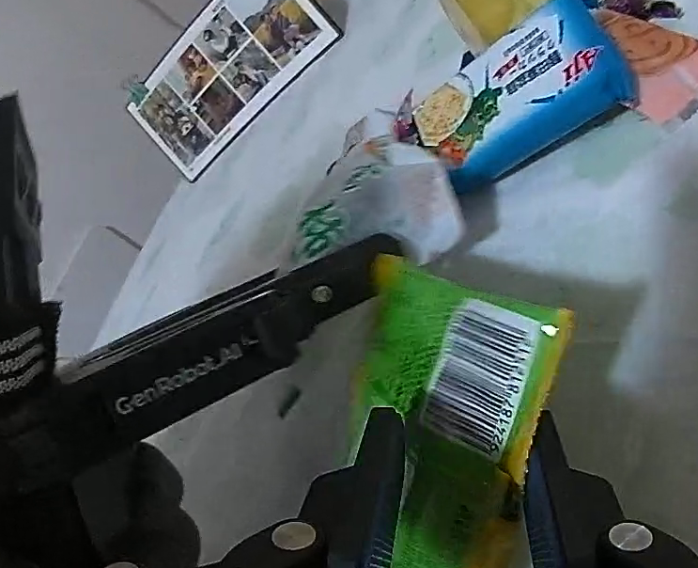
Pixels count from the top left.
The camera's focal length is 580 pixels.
Input: How far away from the viewer does the point at 459,255 sit?
(A) 398 millimeters (B) 217 millimeters
Output: B
Input: Give me the depth of the point at 693,418.
(A) 167 millimeters (B) 245 millimeters (C) 114 millimeters
Output: C
Input: Measure the point at 693,418 to the point at 261,156, straight line.
(A) 478 millimeters (B) 241 millimeters (C) 122 millimeters
Output: A
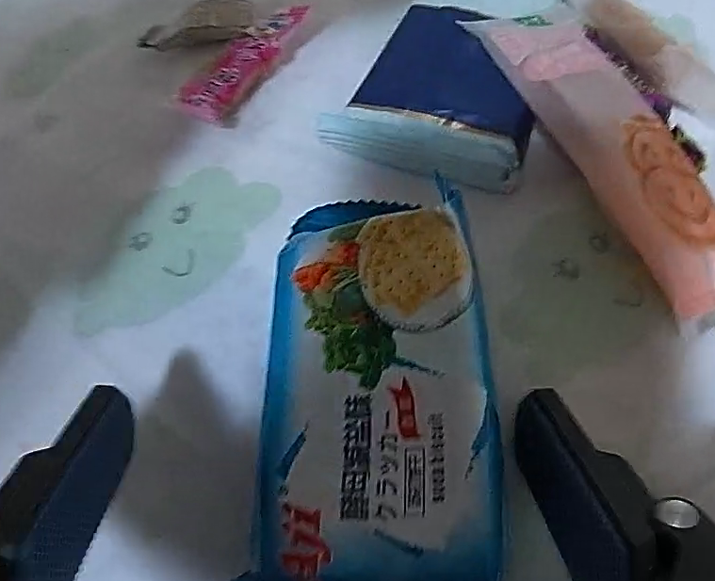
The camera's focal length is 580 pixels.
Input: How far away from the viewer does the point at 555,368 sit?
(A) 205 millimeters (B) 335 millimeters (C) 125 millimeters
Output: C
Input: Give me the depth of the point at 58,42.
(A) 233 millimeters (B) 135 millimeters
Output: A
Input: Measure the point at 442,334 to the point at 284,13, straight line.
(A) 95 millimeters (B) 153 millimeters
Output: B
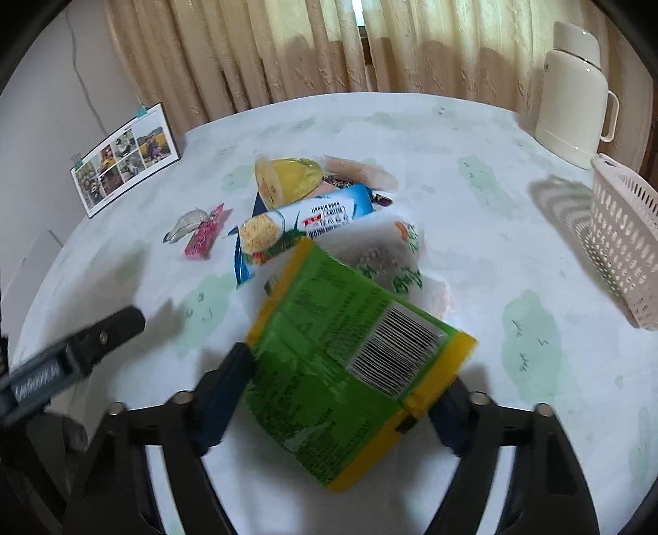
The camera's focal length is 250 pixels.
Input: How far away from the viewer does the point at 447,343 sit?
(A) 127 millimeters (B) 74 millimeters
Output: B
Input: Give me the depth of the point at 401,454.
(A) 93 millimeters (B) 58 millimeters (C) 149 millimeters
Output: A
Input: Measure the point at 193,203 to the point at 484,198, straight line.
(A) 1630 millimeters (B) 941 millimeters (C) 543 millimeters (D) 313 millimeters
Output: D
